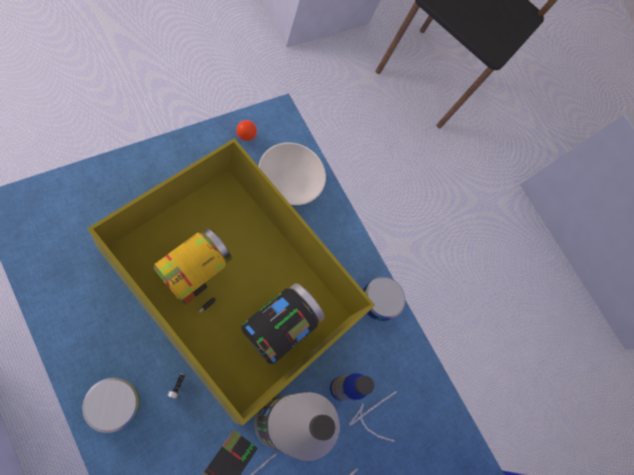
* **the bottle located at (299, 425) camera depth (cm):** 64.2
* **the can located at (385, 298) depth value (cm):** 98.8
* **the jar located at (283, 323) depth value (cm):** 80.4
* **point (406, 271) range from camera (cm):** 202.7
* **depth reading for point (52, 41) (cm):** 196.2
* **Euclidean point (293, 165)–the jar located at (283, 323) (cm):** 39.5
